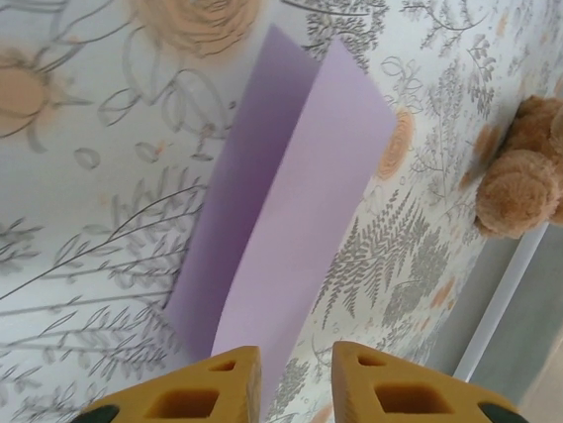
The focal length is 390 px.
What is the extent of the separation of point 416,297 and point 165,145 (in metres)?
0.355

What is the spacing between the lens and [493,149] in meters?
0.393

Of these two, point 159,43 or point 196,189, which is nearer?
point 159,43

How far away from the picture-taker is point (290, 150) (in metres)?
0.145

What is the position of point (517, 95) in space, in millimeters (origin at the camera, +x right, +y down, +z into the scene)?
(237, -116, 384)

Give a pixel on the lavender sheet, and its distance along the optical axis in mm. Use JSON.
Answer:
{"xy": [293, 207], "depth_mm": 164}

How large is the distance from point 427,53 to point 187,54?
15.0cm

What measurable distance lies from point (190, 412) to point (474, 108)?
0.997ft

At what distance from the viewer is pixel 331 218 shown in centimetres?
19.4

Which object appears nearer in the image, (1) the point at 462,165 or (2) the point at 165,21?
(2) the point at 165,21

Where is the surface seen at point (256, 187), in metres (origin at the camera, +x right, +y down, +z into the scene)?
(-0.009, -0.009, 0.145)

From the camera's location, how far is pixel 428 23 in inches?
7.60

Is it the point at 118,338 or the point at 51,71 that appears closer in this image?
the point at 51,71

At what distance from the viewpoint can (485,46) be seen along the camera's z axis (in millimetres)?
263

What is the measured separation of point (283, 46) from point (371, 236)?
148 mm

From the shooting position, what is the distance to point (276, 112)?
13.7cm

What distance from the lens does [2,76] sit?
76mm

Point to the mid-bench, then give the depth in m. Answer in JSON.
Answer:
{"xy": [55, 276], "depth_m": 0.100}

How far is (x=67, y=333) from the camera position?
0.110 metres
